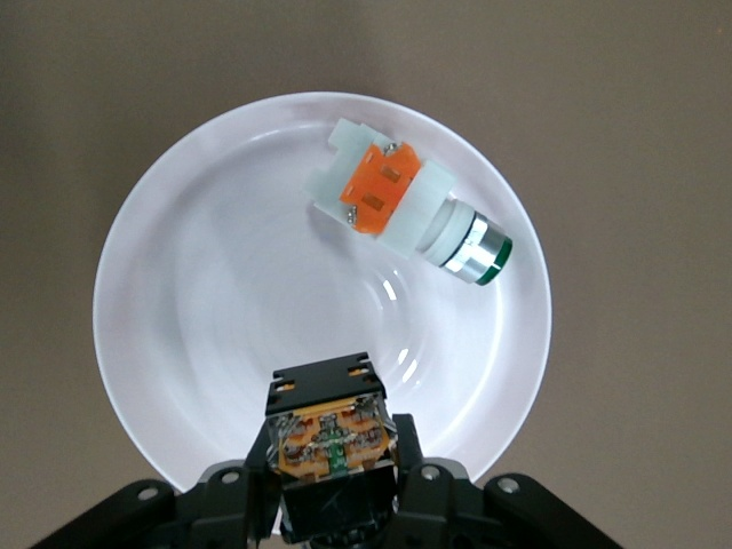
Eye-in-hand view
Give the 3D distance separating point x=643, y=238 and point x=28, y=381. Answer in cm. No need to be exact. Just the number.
28

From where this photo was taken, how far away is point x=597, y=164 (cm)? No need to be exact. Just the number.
20

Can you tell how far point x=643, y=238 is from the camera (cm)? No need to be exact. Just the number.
20

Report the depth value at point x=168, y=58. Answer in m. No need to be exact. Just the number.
0.18

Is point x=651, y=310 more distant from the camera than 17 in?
no

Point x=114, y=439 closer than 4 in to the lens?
no

